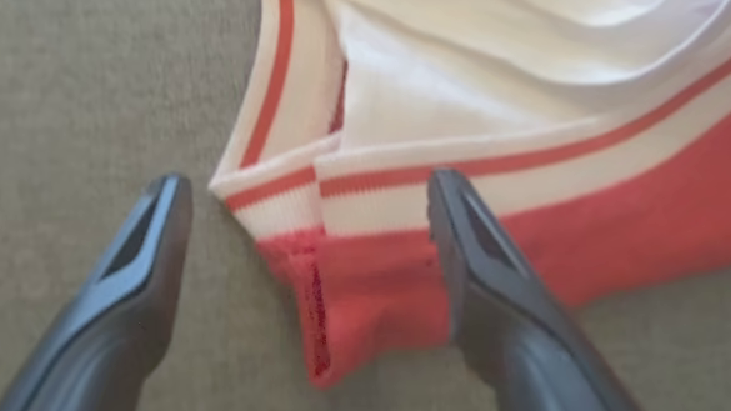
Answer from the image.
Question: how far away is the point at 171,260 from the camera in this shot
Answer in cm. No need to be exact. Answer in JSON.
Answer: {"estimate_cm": 9}

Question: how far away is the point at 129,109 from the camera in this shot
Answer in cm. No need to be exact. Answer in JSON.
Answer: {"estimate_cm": 13}

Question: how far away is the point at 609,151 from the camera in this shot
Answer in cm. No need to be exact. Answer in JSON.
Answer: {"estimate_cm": 14}

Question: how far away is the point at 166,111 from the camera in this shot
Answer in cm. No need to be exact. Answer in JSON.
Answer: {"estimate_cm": 13}

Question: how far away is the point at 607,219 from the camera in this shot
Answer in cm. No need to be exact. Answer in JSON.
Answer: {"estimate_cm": 14}

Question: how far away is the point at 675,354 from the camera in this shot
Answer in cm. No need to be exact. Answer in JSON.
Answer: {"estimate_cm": 16}

